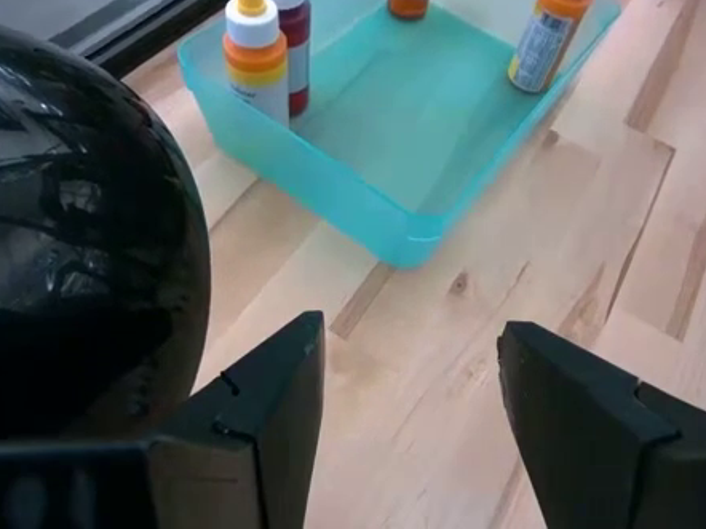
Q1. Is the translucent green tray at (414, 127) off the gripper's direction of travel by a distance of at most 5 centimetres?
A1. Yes.

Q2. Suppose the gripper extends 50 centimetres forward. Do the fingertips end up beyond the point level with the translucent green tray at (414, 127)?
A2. Yes.

